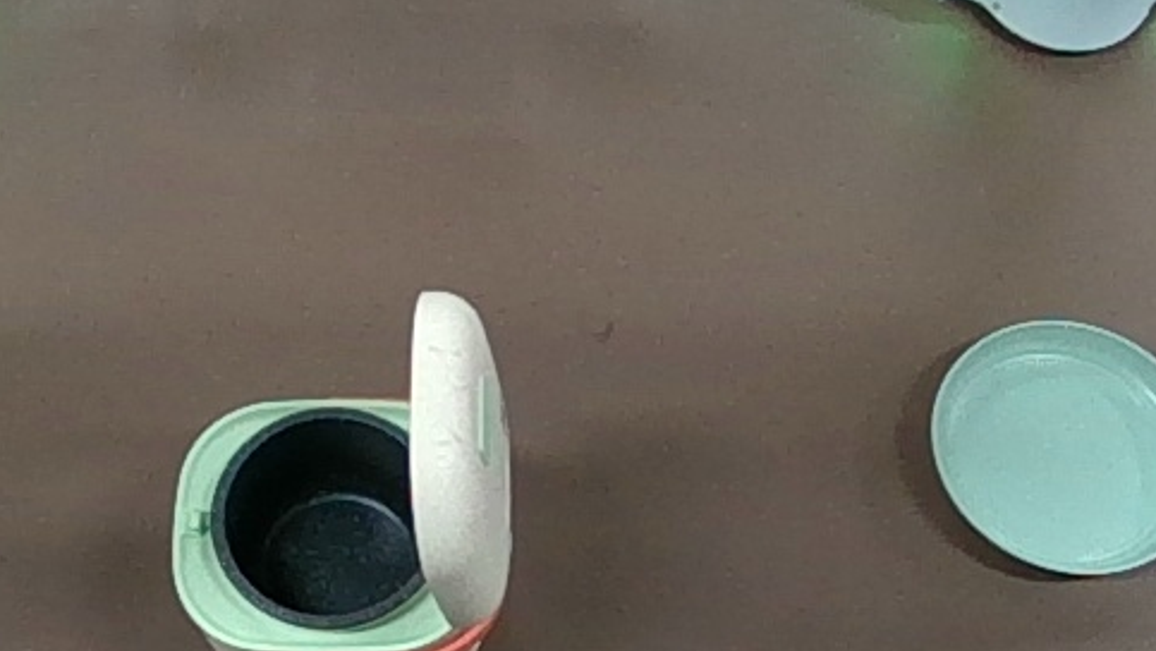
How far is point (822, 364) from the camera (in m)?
1.182
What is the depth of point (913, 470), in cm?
114.5
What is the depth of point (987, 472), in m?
1.144
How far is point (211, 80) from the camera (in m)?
1.280
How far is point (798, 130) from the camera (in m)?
1.258
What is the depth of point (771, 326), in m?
1.191
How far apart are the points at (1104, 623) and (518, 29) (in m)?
0.643
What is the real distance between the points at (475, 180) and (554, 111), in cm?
8.6
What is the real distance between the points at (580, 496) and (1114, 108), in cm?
54.3
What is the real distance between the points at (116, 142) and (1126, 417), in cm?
79.9
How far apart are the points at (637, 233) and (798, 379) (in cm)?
17.1
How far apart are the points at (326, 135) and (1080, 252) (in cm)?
59.0
